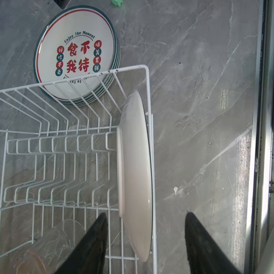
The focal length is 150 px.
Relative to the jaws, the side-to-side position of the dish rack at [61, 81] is 14 centimeters to the left.
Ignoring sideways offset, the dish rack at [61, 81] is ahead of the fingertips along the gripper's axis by 20 centimeters.
